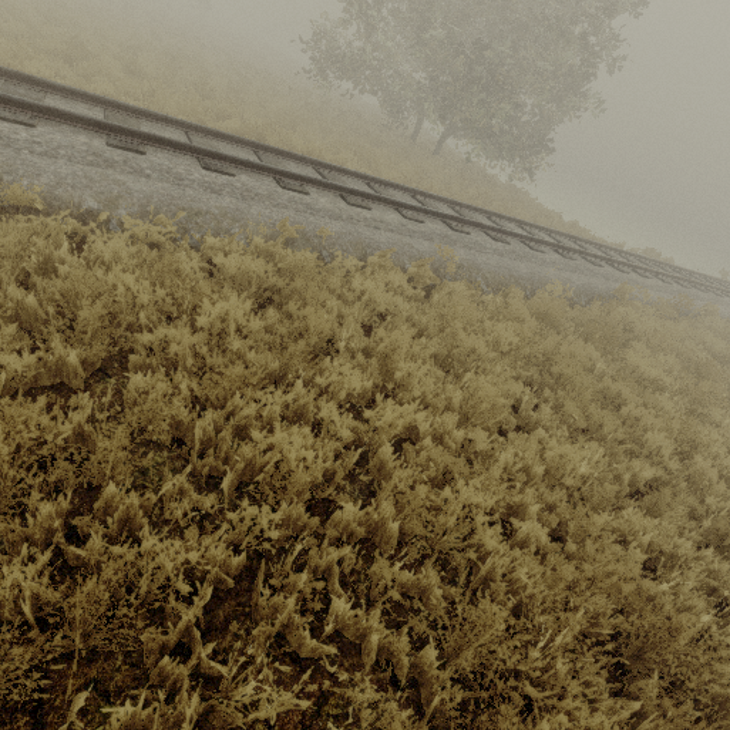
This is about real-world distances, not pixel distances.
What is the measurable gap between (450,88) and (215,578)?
19310 millimetres

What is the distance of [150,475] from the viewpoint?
11.3ft

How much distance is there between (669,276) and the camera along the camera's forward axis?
16.4 m

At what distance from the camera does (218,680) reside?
2.63m

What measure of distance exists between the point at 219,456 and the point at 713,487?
5.89 m

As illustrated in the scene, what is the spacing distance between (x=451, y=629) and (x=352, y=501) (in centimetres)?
119

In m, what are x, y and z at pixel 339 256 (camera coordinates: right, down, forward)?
(-0.39, -1.63, 6.71)

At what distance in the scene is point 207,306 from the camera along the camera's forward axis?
4.37 metres

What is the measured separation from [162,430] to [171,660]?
1.78m

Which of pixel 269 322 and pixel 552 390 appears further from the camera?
pixel 552 390

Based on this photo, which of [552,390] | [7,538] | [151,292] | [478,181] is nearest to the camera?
[7,538]

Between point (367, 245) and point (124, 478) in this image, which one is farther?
point (367, 245)

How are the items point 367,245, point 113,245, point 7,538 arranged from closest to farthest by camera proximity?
point 7,538, point 113,245, point 367,245

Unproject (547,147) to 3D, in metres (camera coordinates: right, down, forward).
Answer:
(8.47, -10.19, 20.91)

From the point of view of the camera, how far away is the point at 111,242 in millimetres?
4841

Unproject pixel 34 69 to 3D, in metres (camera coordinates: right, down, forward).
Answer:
(-6.67, -5.98, 8.75)

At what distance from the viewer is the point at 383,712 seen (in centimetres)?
284

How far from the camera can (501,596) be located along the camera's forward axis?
134 inches

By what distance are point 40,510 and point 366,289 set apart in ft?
15.8

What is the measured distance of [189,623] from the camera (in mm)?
2593

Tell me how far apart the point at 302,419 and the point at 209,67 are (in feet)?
68.3

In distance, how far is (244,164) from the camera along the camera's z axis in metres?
7.87

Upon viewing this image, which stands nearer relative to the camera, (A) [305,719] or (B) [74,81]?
(A) [305,719]
